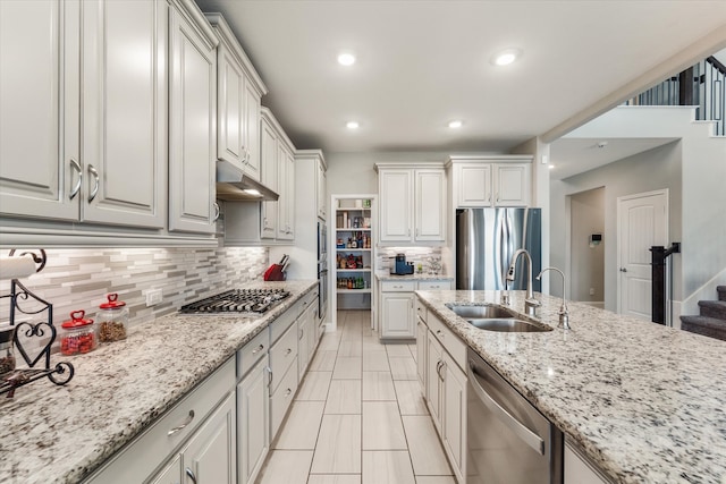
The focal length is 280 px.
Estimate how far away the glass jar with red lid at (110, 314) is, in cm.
127.6
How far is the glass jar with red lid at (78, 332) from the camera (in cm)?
112.0
